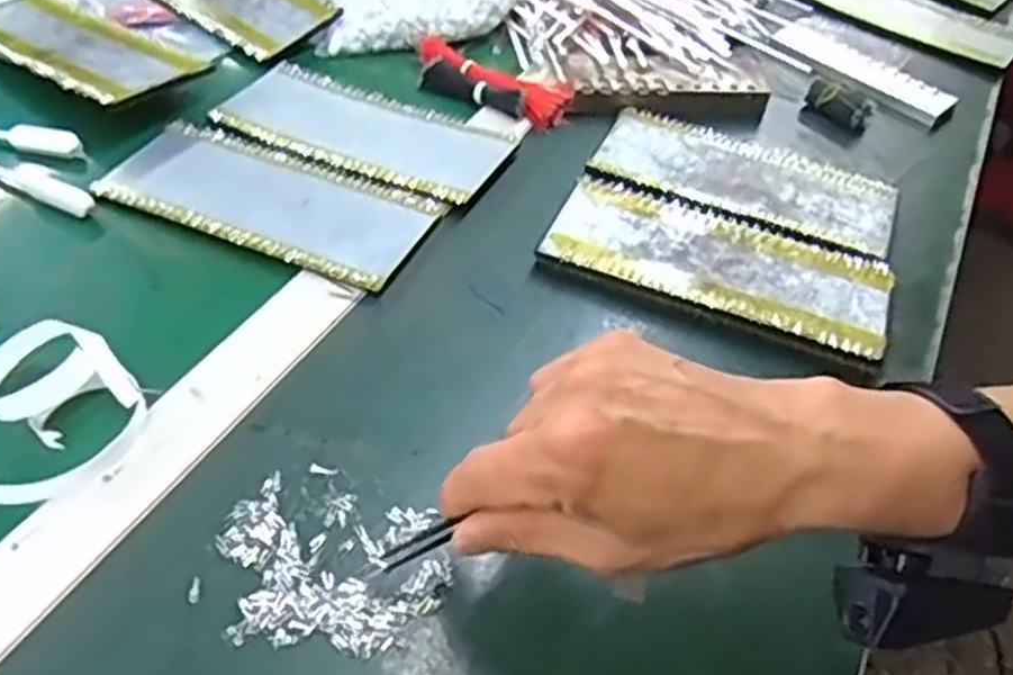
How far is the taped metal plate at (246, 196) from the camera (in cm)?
53.7
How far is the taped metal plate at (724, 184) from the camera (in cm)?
59.6
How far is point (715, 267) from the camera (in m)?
0.517
